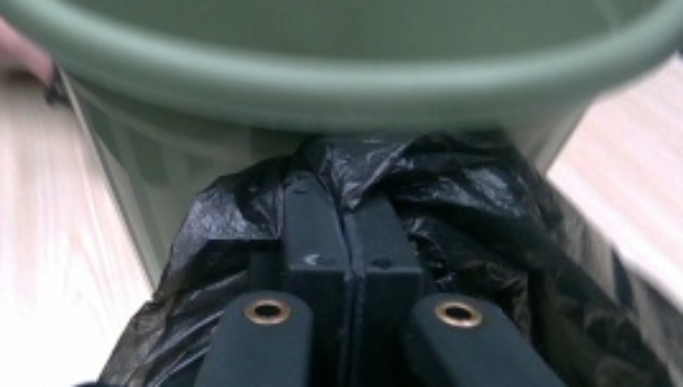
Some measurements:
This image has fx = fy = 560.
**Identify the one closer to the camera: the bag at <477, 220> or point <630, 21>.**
The bag at <477, 220> is the nearer one.

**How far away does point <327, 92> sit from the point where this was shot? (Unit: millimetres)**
95 mm, roughly.

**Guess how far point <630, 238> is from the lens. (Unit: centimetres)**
About 36.4 cm.

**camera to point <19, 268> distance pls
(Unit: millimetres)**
Approximately 288 mm.

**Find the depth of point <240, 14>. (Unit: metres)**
Point <240, 14> sits about 0.277 m away.

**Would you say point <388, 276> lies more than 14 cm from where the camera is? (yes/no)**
No.

